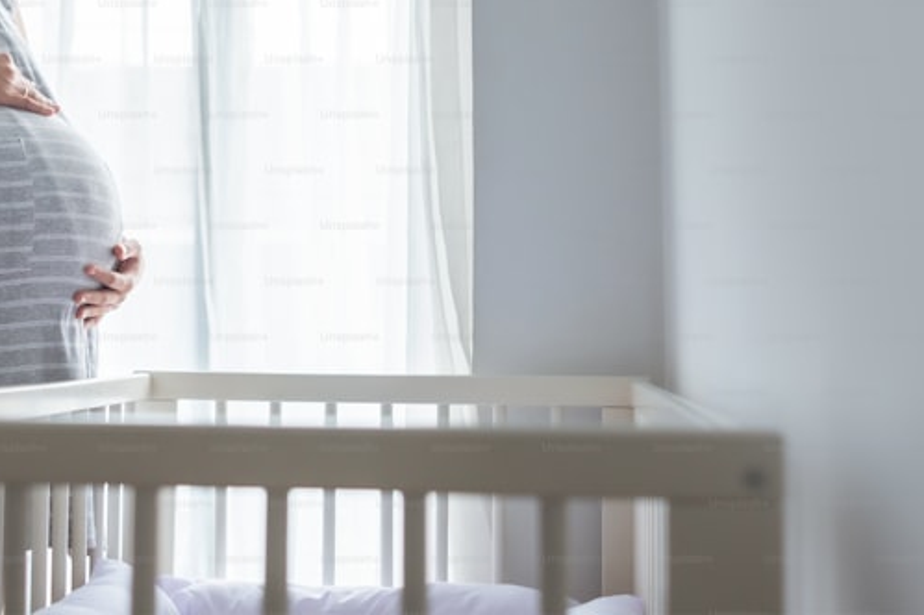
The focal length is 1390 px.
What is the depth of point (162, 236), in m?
2.23
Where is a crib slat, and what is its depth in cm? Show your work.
Pixel: (328, 515)
Edge pixels: (326, 586), (332, 402)
Apparent span = sqrt((332 - 326)**2 + (586 - 402)**2) = 184 px
True span ~ 25.3 cm
Depth = focal length * true span / apparent span = 1390 * 25.3 / 184 = 191.1 cm
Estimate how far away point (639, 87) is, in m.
2.19
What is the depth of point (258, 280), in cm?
222.2
